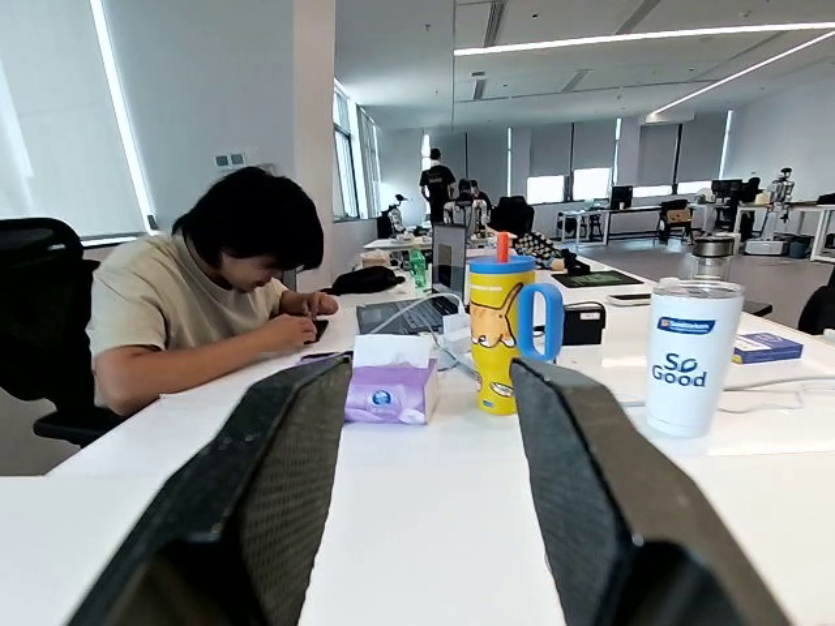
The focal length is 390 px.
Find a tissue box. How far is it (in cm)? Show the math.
Location: (386, 394)
Edges: (392, 365), (392, 423)
Size in pixels = 423 − 365 = 58 px
Physical size ≈ 7.5 cm
Depth = focal length × physical size / size in pixels = 390 × 7.5 / 58 = 50.4 cm
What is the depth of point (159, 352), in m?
0.667
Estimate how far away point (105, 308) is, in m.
0.682
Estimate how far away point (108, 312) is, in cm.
67.8
